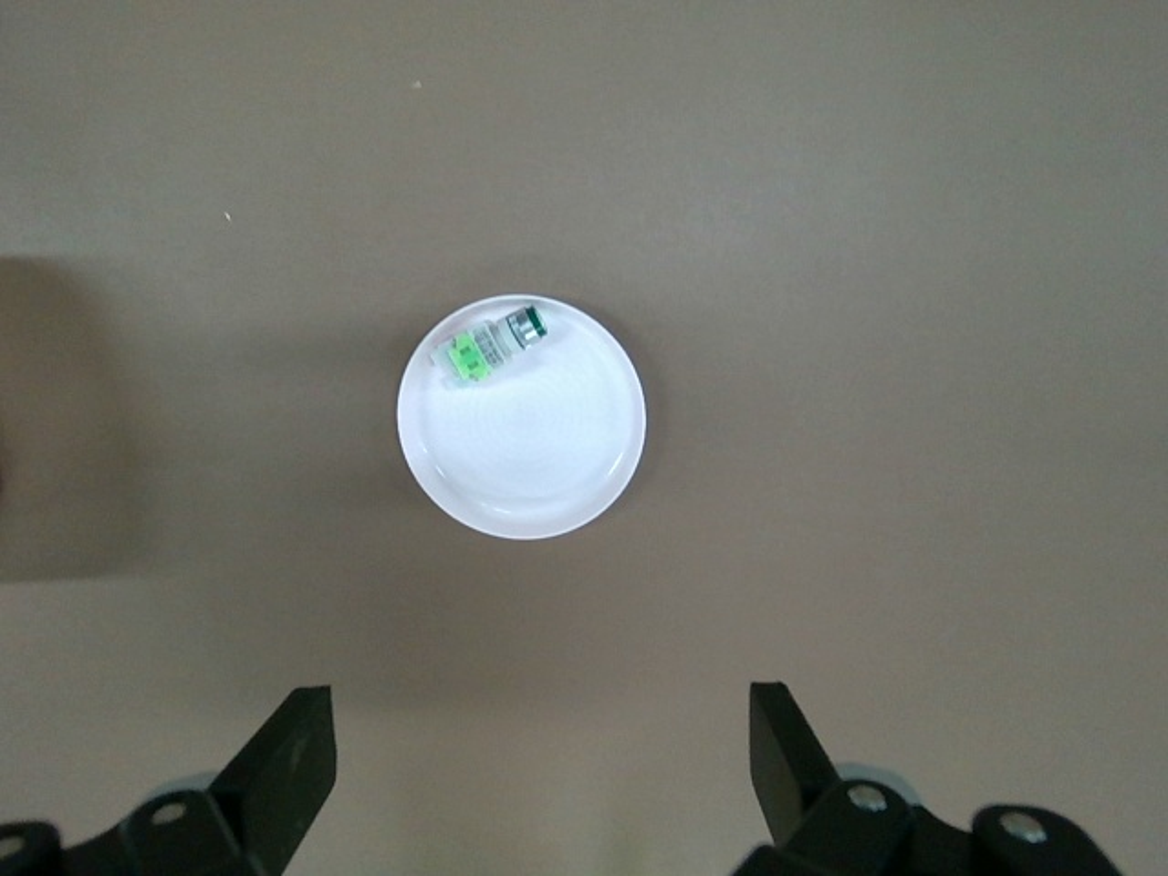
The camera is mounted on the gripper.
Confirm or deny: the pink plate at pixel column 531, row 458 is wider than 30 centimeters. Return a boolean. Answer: False
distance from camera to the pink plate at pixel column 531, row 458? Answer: 54.6 centimeters.
